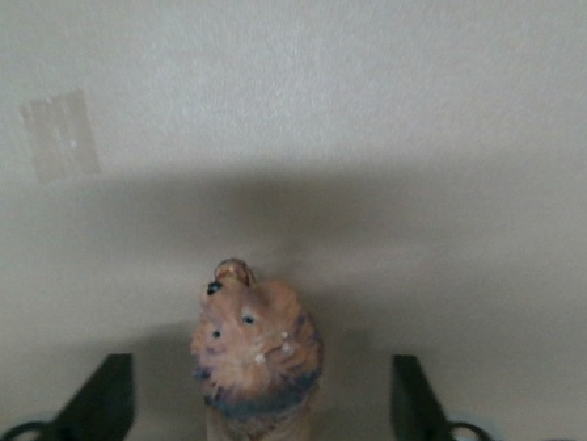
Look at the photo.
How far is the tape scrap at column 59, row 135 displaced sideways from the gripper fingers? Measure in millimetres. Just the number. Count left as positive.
72

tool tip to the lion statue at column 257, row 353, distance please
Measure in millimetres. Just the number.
64

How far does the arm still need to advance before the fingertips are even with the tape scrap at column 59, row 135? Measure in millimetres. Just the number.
20

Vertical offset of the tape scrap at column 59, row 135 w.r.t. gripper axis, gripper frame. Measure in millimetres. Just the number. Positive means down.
-76

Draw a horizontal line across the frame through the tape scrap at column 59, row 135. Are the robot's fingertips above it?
no

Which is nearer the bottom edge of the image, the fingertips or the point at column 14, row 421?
the point at column 14, row 421

